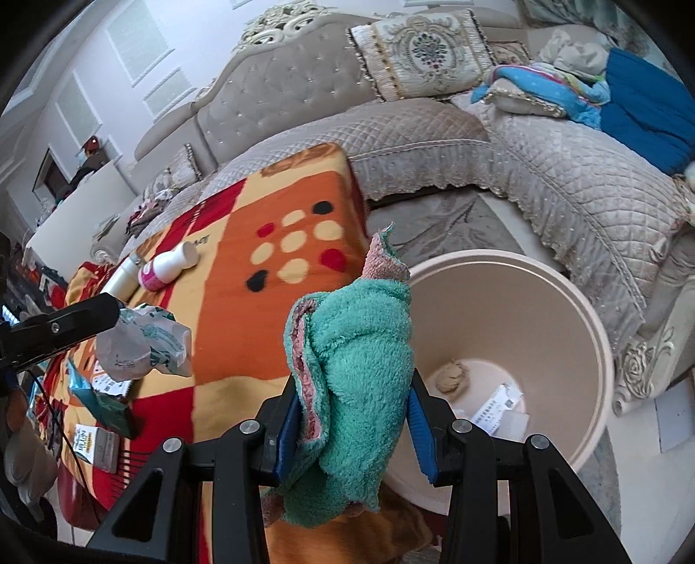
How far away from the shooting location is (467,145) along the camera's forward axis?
83.2cm

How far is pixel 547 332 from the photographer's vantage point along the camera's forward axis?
26.3cm

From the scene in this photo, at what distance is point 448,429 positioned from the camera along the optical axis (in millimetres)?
75

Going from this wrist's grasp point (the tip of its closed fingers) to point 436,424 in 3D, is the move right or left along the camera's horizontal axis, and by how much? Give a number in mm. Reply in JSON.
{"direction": "right", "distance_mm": 27}

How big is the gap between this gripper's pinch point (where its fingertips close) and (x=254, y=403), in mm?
89

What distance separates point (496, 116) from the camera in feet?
2.317

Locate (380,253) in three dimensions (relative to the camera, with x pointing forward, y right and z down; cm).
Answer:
(12.3, 1.4, -2.6)

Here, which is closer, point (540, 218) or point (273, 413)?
point (273, 413)

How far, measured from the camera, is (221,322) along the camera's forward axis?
24.6 centimetres

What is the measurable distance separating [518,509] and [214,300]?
1.012 feet

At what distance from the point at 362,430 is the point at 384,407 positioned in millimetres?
12

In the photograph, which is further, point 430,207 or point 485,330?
point 430,207

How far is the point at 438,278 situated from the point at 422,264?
2.6 centimetres

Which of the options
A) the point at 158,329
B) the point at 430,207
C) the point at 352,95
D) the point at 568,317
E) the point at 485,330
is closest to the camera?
the point at 158,329

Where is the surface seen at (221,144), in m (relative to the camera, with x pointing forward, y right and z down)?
(1.366, -0.836, -1.069)

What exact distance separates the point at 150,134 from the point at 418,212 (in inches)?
80.25

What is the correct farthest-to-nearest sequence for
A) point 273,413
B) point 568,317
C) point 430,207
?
point 430,207 > point 568,317 > point 273,413

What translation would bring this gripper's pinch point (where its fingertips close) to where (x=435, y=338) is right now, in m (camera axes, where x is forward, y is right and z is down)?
(0.249, 0.125, 0.008)

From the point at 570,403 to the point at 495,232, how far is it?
0.795 meters

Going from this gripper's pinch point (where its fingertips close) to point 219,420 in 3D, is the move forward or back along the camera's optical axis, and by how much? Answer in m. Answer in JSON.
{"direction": "forward", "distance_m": 0.048}

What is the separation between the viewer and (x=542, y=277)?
0.767 feet

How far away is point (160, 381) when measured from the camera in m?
0.231

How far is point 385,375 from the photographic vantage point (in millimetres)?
94

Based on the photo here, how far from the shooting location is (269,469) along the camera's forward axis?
6.3 cm

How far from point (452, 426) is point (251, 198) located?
1.555ft

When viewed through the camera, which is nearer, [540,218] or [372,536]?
[372,536]

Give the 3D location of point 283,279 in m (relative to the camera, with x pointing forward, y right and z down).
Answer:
(0.249, -0.062, -0.027)
